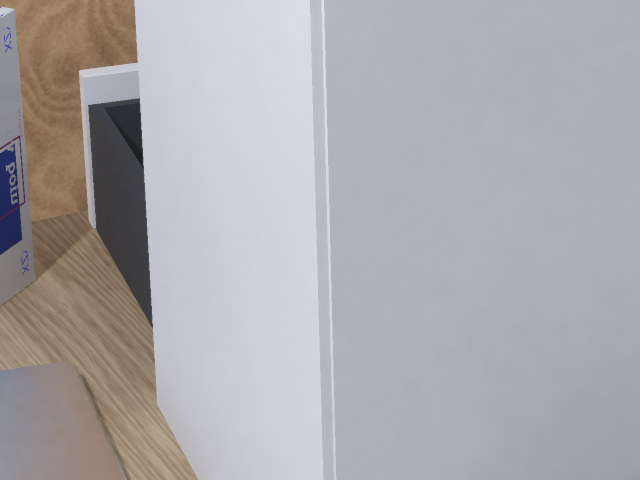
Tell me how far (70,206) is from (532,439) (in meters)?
0.770

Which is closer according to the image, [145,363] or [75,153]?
[145,363]

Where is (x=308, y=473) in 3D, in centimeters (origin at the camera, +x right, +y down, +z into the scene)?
(-0.5, 10.1, 113.2)

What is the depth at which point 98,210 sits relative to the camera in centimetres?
161.5

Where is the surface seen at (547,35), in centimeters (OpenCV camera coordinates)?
(9.2, -8.2, 105.4)

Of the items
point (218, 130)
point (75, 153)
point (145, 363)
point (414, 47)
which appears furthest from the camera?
point (75, 153)

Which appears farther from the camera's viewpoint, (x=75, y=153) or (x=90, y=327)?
(x=75, y=153)

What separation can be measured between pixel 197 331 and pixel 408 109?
0.295 m

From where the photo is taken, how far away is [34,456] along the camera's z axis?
1362 millimetres

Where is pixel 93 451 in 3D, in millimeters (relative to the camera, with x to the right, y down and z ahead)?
(-118, 110, 1365)

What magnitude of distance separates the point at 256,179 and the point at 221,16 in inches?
3.03

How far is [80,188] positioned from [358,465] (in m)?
0.767

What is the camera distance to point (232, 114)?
1.172m

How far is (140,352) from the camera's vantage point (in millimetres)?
1496

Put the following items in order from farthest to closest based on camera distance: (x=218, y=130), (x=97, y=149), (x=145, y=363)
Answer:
(x=97, y=149) > (x=145, y=363) > (x=218, y=130)

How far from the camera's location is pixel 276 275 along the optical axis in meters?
1.136

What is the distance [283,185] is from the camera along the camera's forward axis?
1.102 m

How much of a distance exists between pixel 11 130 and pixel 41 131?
27.5cm

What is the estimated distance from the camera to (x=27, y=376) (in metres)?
1.446

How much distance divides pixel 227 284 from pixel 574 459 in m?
0.194

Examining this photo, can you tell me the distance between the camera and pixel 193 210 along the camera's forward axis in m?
1.278

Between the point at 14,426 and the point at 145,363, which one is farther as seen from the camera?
the point at 145,363

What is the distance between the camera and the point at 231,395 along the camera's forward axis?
1.255 m
